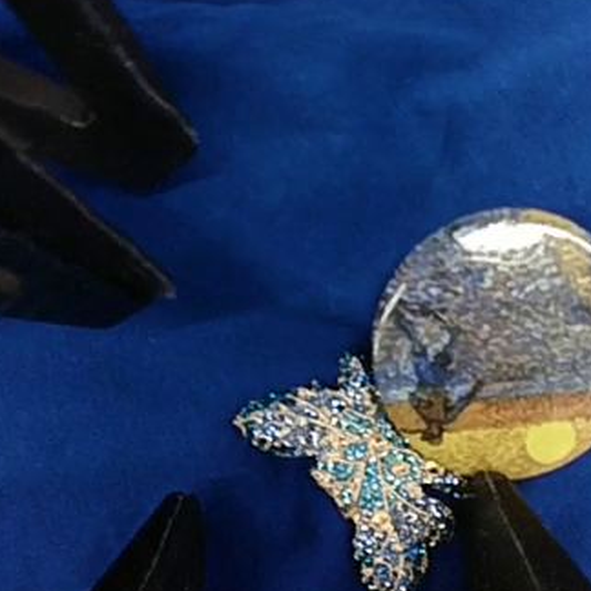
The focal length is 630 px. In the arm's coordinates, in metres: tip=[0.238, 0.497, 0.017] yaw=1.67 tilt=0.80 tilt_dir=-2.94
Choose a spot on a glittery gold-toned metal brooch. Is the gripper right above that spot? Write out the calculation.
Glittery gold-toned metal brooch: pixel (367, 467)
Spot straight below the gripper: (329, 523)
Error right in the image: about 0.006 m
Error up in the image: about 0.009 m
Image right, in the arm's axes = (cos(yaw), sin(yaw)) = (cos(1.67), sin(1.67)) = (-0.099, 0.995)
Image up, in the arm's axes = (-sin(yaw), cos(yaw)) = (-0.995, -0.099)
Move = error right * image right + error up * image up = 0.006 * (-0.099, 0.995) + 0.009 * (-0.995, -0.099) = (-0.010, 0.005) m
New position = tip + move = (0.238, 0.497) + (-0.010, 0.005) = (0.228, 0.502) m
Distance to move = sqrt((-0.010)^2 + 0.005^2) = 0.011 m
Lined up (within 0.02 m)? 0.011 < 0.02, so yes
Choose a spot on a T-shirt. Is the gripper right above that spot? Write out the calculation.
T-shirt: pixel (424, 2)
Spot straight below the gripper: (329, 523)
Error right in the image: about 0.021 m
Error up in the image: about 0.096 m
Image right, in the arm's axes = (cos(yaw), sin(yaw)) = (cos(1.67), sin(1.67)) = (-0.099, 0.995)
Image up, in the arm's axes = (-sin(yaw), cos(yaw)) = (-0.995, -0.099)
Move = error right * image right + error up * image up = 0.021 * (-0.099, 0.995) + 0.096 * (-0.995, -0.099) = (-0.098, 0.011) m
New position = tip + move = (0.238, 0.497) + (-0.098, 0.011) = (0.140, 0.508) m
Distance to move = sqrt((-0.098)^2 + 0.011^2) = 0.099 m
Lined up (within 0.02 m)? 0.099 >= 0.02, so no
